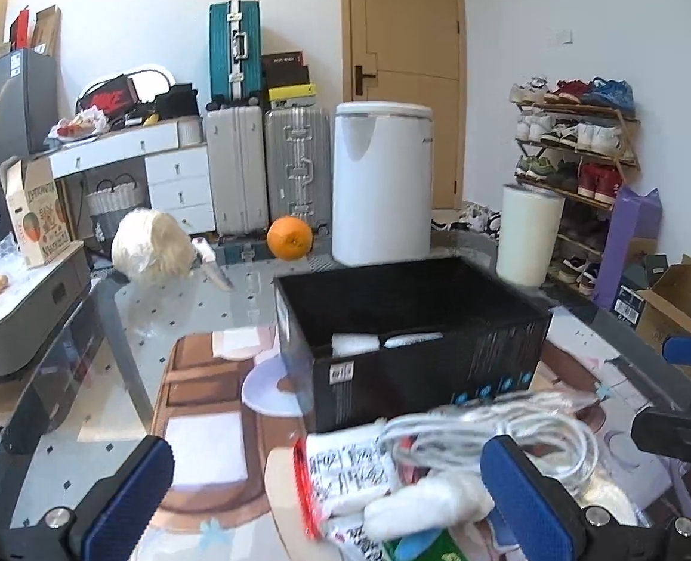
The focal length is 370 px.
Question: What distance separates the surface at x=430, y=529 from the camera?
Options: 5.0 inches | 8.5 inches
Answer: 5.0 inches

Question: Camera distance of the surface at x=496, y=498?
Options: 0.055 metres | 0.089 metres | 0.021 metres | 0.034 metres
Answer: 0.089 metres

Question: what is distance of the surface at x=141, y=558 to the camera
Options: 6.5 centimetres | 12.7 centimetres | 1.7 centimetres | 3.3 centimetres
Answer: 12.7 centimetres

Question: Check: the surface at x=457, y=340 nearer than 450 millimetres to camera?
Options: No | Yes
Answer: Yes

